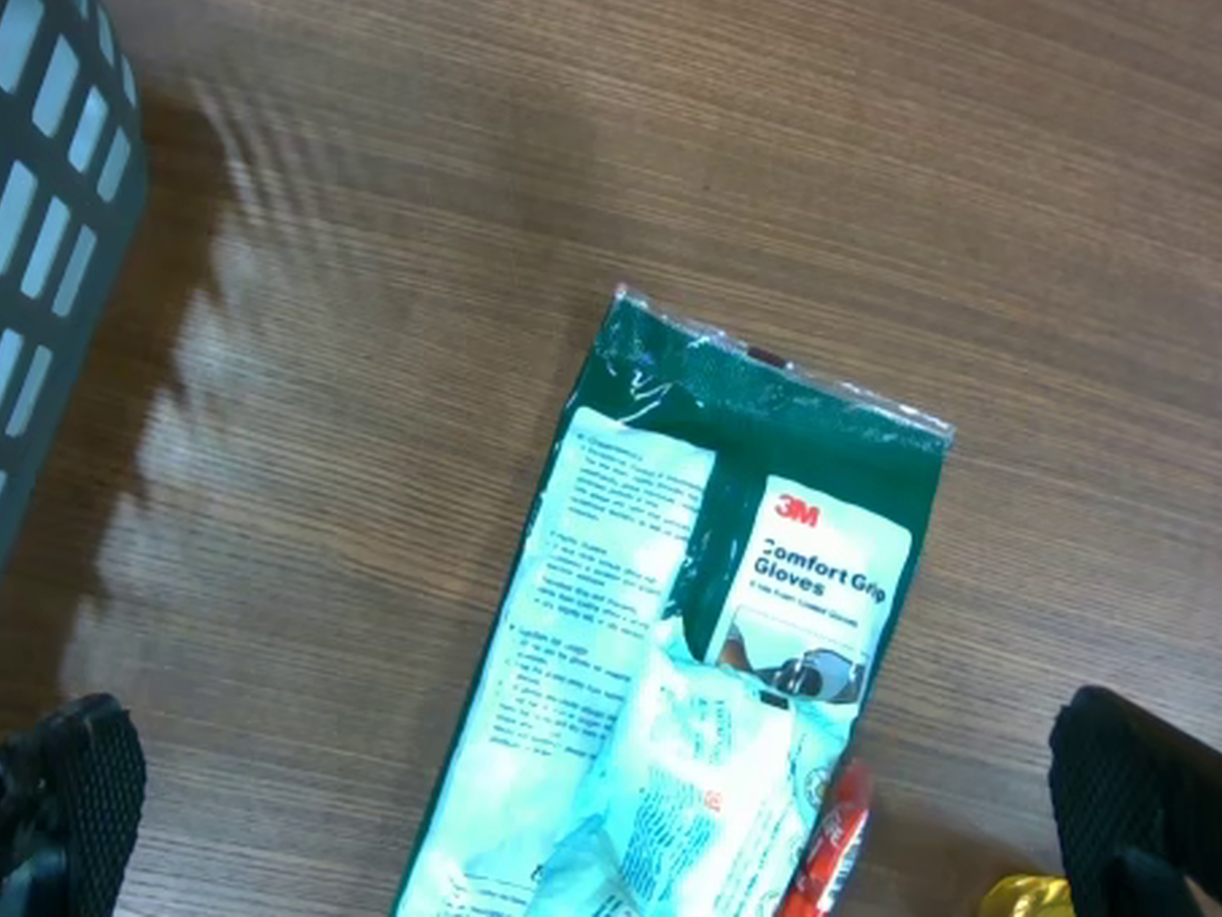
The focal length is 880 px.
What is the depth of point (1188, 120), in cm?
36.5
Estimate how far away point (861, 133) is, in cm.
34.4
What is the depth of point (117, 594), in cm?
28.7
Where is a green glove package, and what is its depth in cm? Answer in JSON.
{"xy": [724, 535], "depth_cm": 30.0}
